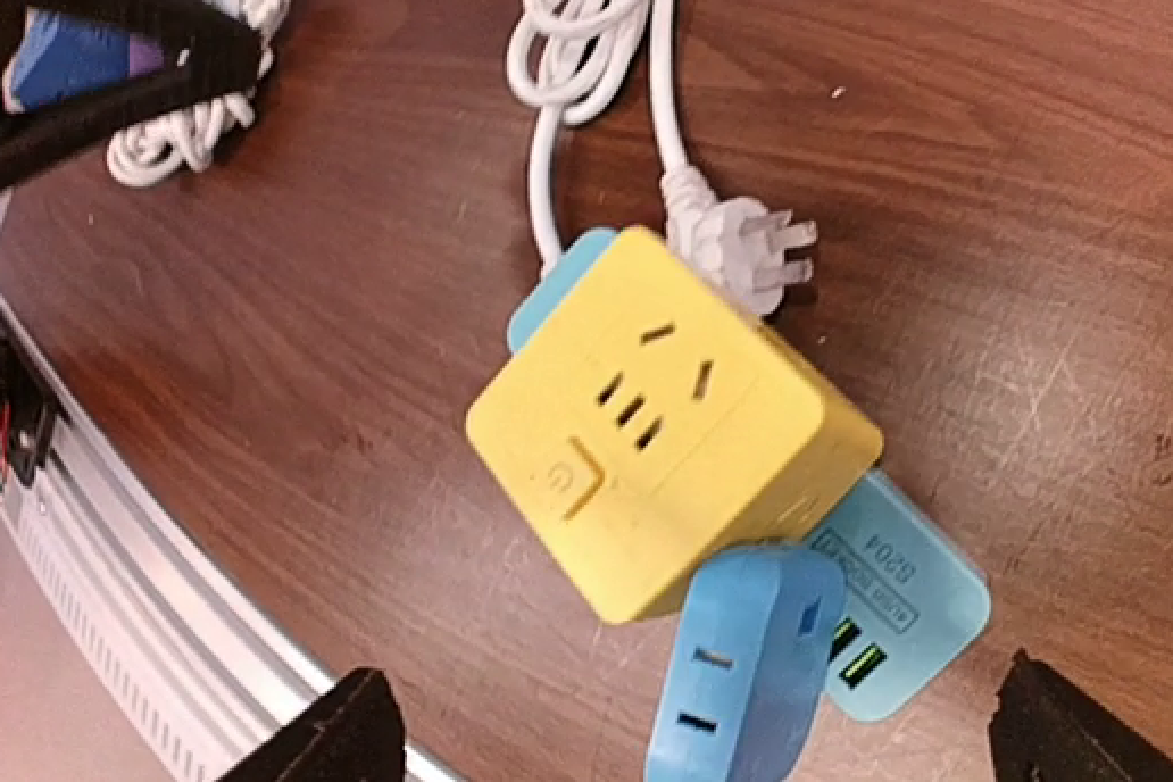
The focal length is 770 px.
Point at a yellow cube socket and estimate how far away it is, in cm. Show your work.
Location: (658, 433)
Opposite edges: (556, 553), (765, 328)
Apparent size = √((765 - 556)² + (553 - 328)²) = 307 px
Physical size ≈ 5.9 cm
Depth = focal length × physical size / apparent size = 770 × 5.9 / 307 = 14.8 cm
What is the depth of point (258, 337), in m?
0.32
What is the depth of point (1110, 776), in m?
0.06
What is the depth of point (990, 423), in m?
0.21
